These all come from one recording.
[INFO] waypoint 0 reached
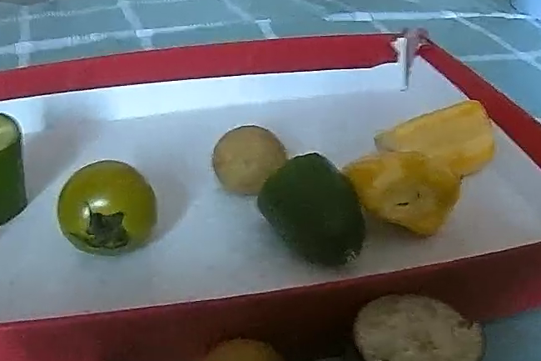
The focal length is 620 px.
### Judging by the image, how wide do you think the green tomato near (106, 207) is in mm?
About 34 millimetres across.

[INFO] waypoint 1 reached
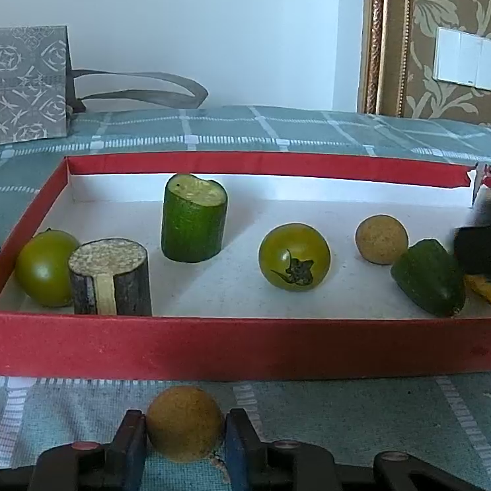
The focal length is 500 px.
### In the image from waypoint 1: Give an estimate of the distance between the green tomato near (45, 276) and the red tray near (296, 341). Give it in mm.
It's about 113 millimetres.

